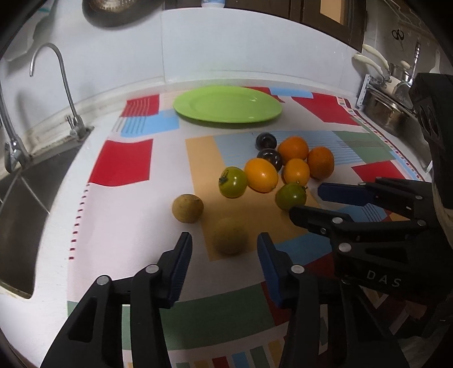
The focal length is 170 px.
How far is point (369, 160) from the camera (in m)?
0.243
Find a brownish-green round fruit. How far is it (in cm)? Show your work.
Location: (187, 207)
Edges: (173, 202), (201, 214)
Apparent size = √((201 − 173)² + (214 − 202)²) = 30 px
Actual size ≈ 2.6 cm
Distance = focal length × actual size / apparent size = 170 × 2.6 / 30 = 14.7 cm
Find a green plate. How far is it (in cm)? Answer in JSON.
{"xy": [216, 104], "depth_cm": 33.0}
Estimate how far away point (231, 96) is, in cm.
36.1
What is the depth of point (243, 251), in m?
0.136
